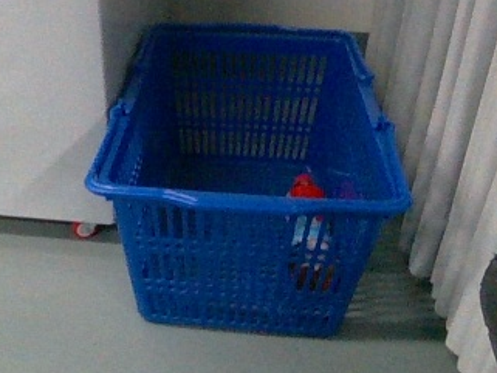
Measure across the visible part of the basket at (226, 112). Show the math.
Actual size ≈ 32.9 cm
Opposite edges: (91, 166), (406, 189)
Apparent size = √((406 - 91)² + (189 - 166)²) = 316 px
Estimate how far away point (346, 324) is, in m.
0.80
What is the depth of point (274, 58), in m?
0.97
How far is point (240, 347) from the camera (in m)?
0.79
